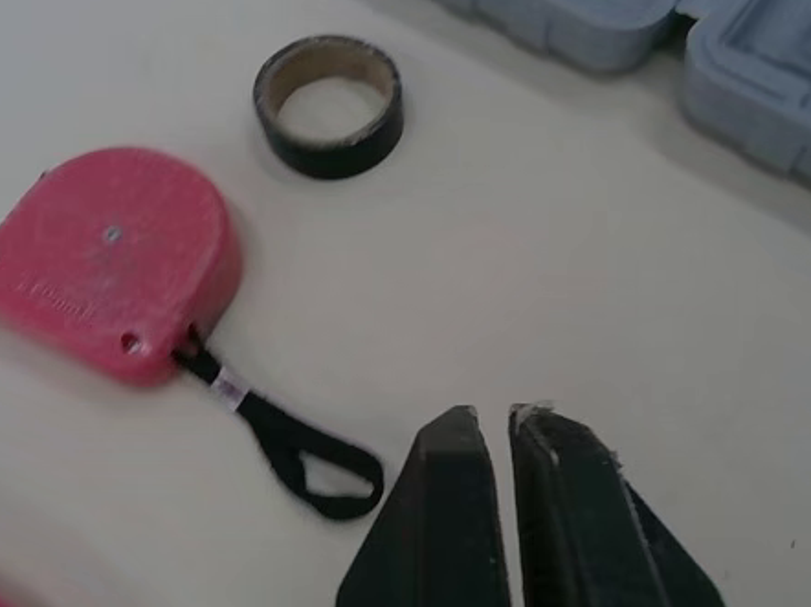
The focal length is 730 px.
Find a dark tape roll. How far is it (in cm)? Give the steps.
Pixel: (314, 59)
Endpoints: (257, 114), (403, 100)
Apparent size = √((403 − 257)² + (114 − 100)²) = 147 px
True size ≈ 4.2 cm
Depth = focal length × true size / apparent size = 730 × 4.2 / 147 = 20.9 cm
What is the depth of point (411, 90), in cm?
21.9
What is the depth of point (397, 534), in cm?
7.1
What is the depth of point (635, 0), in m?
0.214
